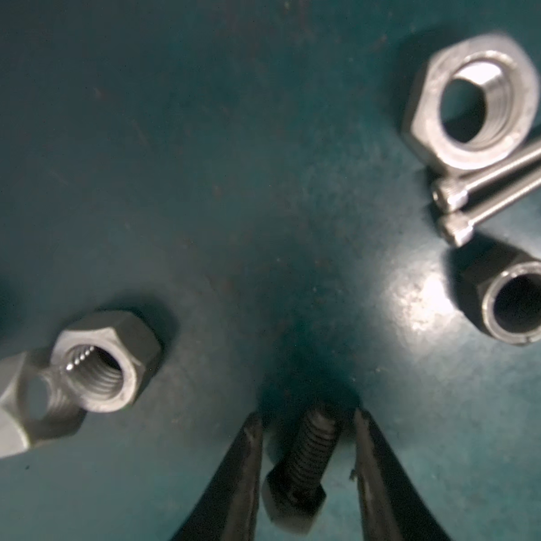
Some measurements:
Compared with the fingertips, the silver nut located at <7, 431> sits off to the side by 7.4cm to the left.
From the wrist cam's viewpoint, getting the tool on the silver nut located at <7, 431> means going up.
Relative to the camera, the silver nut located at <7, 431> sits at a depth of 7.6cm.
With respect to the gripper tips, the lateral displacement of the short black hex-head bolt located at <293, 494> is 0.4cm to the left.
